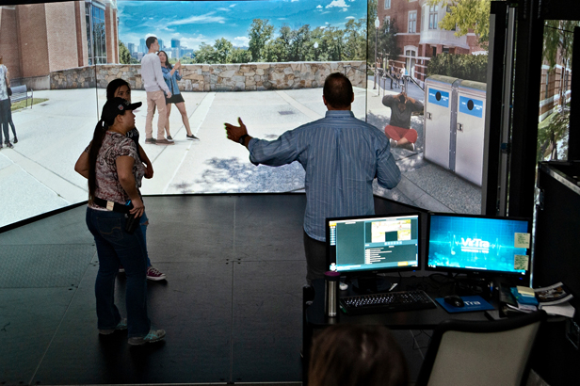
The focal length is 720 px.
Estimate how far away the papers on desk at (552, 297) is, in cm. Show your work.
Endpoints: (536, 297), (573, 297)
Real size ≈ 16.5 cm
Size in the image = 573 - 536 = 37 px
Depth = focal length × real size / size in the image = 720 × 16.5 / 37 = 321.1 cm
